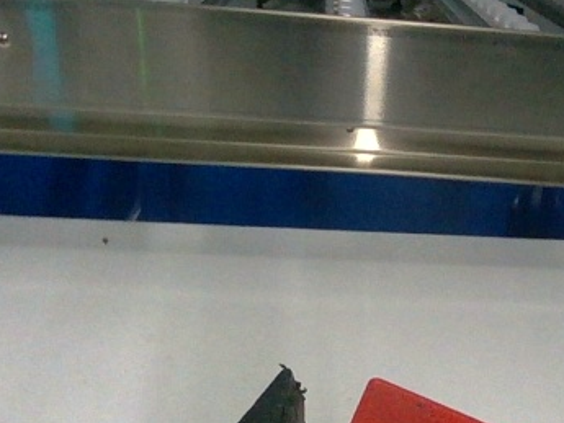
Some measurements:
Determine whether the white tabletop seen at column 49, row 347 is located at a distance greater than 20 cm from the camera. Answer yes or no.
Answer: Yes
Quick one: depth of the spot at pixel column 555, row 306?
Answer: 45.0 cm
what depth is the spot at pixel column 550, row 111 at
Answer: 41.1 cm
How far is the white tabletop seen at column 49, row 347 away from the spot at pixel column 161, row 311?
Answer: 6.9 cm
